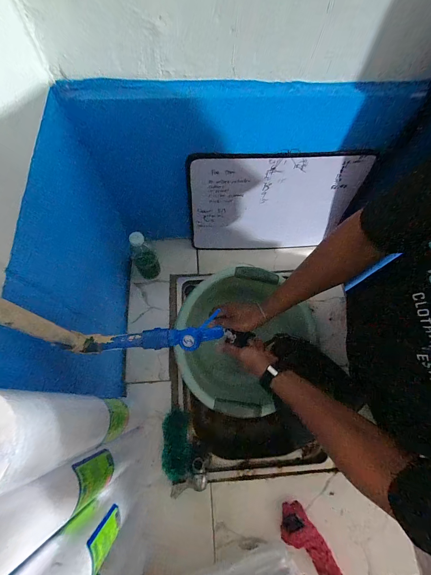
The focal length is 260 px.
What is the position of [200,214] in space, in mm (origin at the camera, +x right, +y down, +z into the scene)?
(-36, -178, 637)

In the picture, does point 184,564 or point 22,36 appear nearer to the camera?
point 22,36

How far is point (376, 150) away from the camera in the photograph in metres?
0.509

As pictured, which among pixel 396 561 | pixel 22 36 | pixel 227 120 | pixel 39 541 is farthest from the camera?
pixel 396 561

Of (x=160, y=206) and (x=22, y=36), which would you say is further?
(x=160, y=206)

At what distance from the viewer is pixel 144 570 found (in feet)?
1.553

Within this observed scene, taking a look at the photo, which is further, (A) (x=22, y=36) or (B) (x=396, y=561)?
(B) (x=396, y=561)

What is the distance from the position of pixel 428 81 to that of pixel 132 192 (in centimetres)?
54.9

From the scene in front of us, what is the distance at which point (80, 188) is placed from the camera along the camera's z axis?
52.7cm

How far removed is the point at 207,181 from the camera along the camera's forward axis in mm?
557

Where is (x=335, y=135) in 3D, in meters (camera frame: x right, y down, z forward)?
(0.222, -0.281, 0.486)

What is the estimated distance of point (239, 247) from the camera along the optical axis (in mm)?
754

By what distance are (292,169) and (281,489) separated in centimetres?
66.7

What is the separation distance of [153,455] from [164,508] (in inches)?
3.89

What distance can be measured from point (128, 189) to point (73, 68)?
0.219m

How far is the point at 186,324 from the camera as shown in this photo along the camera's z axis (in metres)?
0.672

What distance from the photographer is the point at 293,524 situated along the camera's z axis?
51.0 cm

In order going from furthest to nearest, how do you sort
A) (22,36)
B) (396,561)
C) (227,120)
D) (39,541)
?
1. (396,561)
2. (227,120)
3. (22,36)
4. (39,541)

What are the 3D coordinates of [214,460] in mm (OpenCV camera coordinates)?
(-1, 379, 577)

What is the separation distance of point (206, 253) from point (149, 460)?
20.36 inches

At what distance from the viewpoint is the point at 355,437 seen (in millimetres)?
392

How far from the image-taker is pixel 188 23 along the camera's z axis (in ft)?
1.177

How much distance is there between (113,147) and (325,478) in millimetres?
801
